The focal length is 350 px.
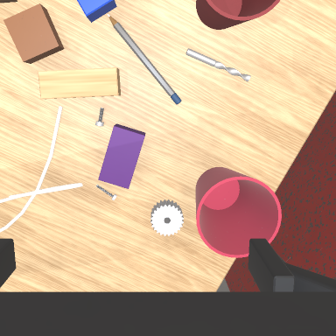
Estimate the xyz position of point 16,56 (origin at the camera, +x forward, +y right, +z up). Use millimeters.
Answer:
(398, -173, 128)

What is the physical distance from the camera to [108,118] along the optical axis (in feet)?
1.366

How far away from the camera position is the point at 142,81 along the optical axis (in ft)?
1.345

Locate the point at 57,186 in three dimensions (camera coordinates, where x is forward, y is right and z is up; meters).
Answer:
(0.427, -0.136, -0.023)

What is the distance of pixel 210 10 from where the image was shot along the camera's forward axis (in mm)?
313

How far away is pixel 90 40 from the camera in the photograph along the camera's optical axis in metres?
0.398

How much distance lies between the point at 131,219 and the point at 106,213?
0.033m

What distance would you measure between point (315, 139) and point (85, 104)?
2.347 ft

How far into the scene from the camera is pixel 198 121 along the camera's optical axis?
0.422 metres

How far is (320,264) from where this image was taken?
27.22 inches

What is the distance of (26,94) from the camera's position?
1.333 feet

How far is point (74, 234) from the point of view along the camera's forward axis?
0.444 m

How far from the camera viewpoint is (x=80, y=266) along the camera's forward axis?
0.453 meters

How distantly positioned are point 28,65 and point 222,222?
28.8 centimetres

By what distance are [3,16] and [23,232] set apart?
25.6cm

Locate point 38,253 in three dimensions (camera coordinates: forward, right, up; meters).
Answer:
(0.447, -0.166, -0.110)
